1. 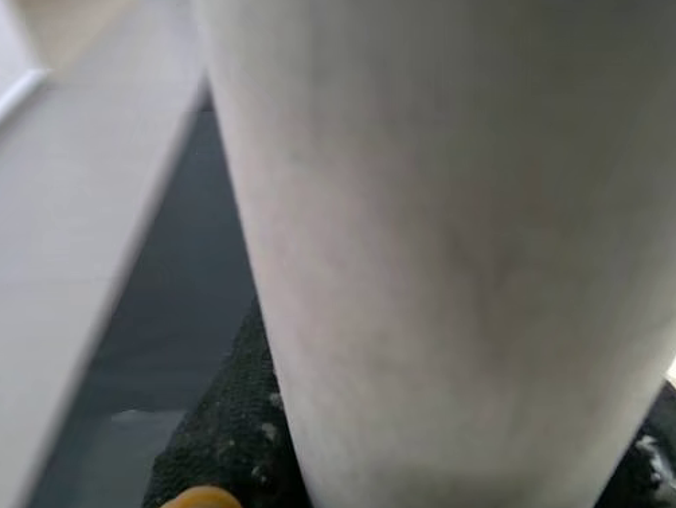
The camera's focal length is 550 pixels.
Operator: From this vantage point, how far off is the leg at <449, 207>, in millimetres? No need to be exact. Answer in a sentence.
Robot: The leg at <449, 207> lies at roughly 37mm from the camera.
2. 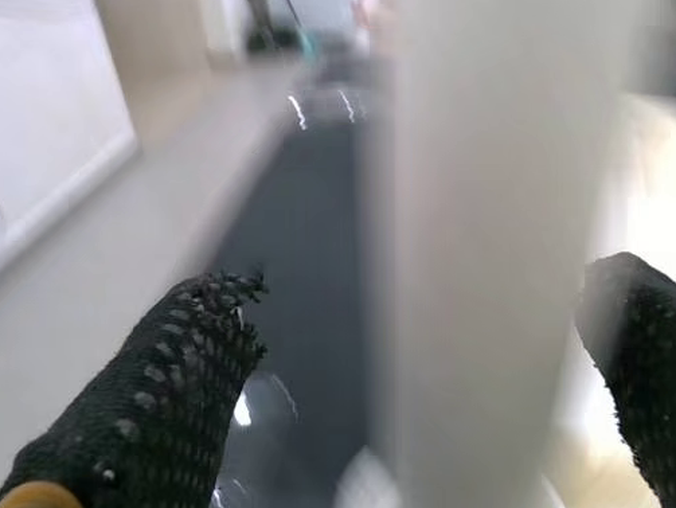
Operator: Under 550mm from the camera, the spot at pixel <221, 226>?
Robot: Yep.
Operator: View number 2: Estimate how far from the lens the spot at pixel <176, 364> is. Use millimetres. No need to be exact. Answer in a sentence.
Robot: The spot at pixel <176, 364> sits 70mm from the camera.
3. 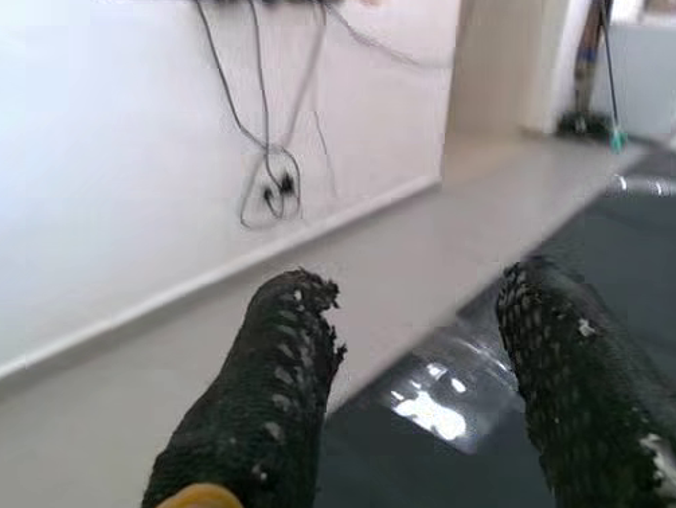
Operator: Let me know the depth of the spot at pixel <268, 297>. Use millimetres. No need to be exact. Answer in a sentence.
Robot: In camera coordinates, the spot at pixel <268, 297> has a depth of 89mm.
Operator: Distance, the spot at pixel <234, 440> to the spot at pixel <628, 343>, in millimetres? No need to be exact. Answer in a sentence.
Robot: The vector from the spot at pixel <234, 440> to the spot at pixel <628, 343> has a length of 51mm.
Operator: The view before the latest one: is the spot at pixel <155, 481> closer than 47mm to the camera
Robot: Nope.
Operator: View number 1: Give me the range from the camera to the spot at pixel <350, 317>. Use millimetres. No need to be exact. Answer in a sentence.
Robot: The distance between the lens and the spot at pixel <350, 317> is 44mm.
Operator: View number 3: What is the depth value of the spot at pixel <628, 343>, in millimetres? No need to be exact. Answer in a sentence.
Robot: The distance between the lens and the spot at pixel <628, 343> is 70mm.
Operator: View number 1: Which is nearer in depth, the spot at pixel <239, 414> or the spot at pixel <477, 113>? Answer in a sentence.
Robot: In the depth comparison of the spot at pixel <239, 414> and the spot at pixel <477, 113>, the closer one is the spot at pixel <477, 113>.
